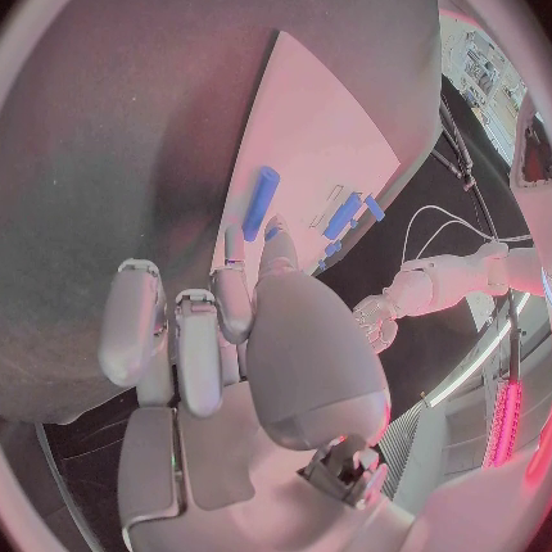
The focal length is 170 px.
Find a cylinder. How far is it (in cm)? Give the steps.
Location: (262, 203)
Endpoints: (249, 240), (270, 169)
Apparent size = √((270 - 249)² + (240 - 169)²) = 74 px
Actual size ≈ 4.9 cm
Depth = focal length · actual size / apparent size = 170 · 4.9 / 74 = 11.3 cm
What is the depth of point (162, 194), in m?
0.080
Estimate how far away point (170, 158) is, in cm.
6.9
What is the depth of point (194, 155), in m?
0.077
